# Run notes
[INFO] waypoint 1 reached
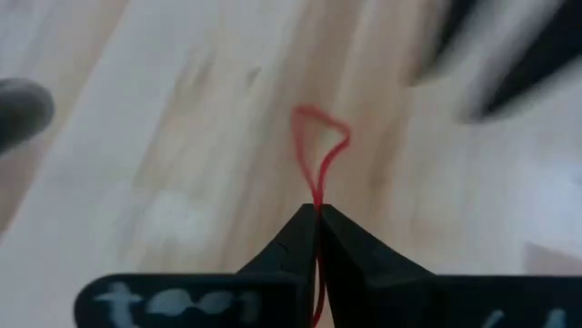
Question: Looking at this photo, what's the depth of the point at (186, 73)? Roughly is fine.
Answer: 162 millimetres

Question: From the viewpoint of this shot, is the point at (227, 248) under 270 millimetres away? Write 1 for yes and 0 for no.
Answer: 1

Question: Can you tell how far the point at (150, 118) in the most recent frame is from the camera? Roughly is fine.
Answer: 154 millimetres

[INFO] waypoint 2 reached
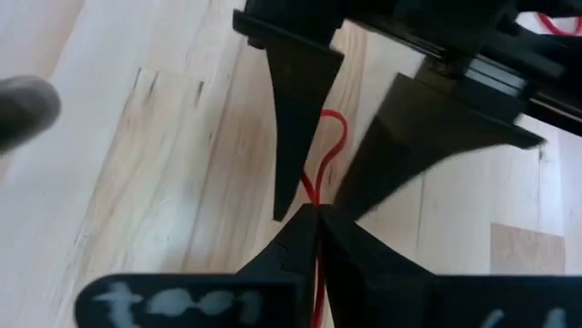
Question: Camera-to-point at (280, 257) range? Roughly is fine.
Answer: 67 millimetres

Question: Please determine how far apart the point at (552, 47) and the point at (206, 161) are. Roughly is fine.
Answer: 151 millimetres

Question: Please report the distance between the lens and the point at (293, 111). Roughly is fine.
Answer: 97 millimetres

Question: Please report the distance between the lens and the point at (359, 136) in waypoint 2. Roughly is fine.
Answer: 176 millimetres

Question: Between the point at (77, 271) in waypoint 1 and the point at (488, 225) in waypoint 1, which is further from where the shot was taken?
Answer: the point at (488, 225) in waypoint 1

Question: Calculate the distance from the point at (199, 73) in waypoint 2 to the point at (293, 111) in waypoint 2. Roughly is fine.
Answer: 103 millimetres

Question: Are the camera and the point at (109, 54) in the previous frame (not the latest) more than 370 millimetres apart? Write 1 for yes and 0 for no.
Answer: 0

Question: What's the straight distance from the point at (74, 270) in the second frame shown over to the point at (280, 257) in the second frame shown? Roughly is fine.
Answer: 132 millimetres

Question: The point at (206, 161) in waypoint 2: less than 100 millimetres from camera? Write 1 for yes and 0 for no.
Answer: 0

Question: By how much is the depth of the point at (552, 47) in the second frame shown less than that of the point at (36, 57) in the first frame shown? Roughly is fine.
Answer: 59 millimetres

